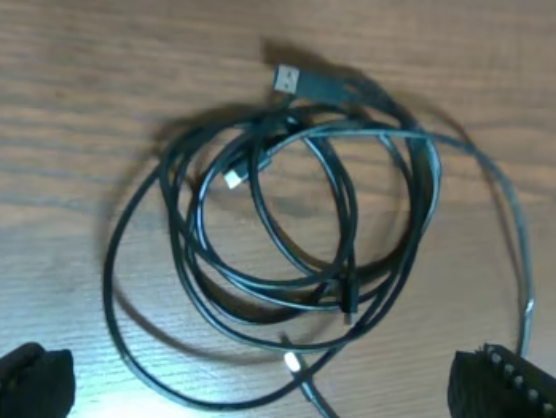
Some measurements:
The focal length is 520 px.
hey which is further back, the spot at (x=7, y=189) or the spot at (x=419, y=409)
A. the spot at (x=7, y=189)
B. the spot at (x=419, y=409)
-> B
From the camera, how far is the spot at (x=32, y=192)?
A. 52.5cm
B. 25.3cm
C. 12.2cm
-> B
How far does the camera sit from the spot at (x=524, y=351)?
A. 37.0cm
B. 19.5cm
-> A
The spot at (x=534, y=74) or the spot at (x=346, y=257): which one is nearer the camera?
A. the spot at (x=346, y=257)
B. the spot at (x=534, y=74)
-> A
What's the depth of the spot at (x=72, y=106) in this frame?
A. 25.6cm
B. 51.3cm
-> A
